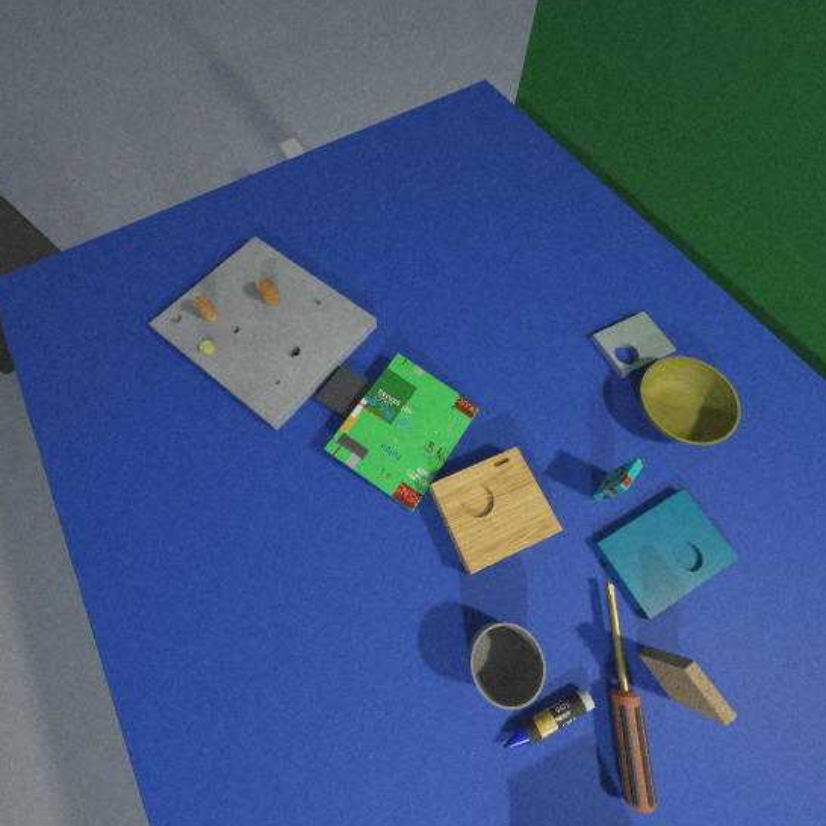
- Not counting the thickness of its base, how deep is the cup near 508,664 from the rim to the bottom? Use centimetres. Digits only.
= 4.1
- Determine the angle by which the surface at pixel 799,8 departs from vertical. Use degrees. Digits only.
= 0
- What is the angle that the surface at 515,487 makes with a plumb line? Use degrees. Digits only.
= 90
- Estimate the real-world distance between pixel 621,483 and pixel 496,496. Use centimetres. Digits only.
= 11.2
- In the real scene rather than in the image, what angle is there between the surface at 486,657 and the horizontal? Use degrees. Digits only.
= 0
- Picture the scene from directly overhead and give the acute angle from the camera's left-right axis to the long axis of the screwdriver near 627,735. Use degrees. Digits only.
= 88
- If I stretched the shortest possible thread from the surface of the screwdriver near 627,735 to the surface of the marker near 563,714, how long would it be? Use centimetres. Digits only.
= 1.4
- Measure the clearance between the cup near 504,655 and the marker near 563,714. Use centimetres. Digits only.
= 2.4
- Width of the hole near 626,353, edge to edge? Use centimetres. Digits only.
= 2.8
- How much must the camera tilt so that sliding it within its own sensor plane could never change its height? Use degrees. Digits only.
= 22
